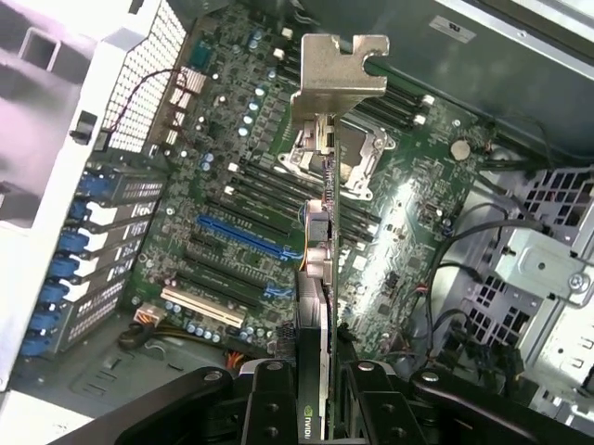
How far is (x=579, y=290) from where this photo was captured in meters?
0.303

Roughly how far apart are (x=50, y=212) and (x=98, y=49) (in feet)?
0.324

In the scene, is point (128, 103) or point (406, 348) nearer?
point (128, 103)

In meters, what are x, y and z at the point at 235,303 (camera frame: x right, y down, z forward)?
(-0.063, 0.079, 0.376)

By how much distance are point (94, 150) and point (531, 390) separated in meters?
0.381

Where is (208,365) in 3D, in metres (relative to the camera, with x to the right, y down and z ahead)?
(-0.084, 0.133, 0.349)

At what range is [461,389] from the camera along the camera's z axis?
0.093 metres

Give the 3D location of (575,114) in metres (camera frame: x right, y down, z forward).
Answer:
(0.217, -0.087, 0.281)

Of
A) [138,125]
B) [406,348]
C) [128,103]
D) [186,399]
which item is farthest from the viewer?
[406,348]

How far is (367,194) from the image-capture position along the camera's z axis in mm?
368

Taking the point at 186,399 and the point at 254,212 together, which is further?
the point at 254,212

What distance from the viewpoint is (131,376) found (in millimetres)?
290

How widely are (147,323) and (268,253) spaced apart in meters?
0.132

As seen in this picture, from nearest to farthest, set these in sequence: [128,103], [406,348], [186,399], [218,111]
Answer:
[186,399] → [128,103] → [218,111] → [406,348]

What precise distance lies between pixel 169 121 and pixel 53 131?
13.2cm

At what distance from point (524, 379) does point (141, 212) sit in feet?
1.191

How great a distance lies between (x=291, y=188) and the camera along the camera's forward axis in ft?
1.196

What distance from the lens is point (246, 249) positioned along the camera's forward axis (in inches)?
14.63

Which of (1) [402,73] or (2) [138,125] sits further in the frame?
(1) [402,73]

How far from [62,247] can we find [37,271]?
0.030 metres

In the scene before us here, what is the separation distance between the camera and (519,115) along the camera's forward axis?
1.085 feet

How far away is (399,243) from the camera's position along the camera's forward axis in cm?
37.6

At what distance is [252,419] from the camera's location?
0.077 meters
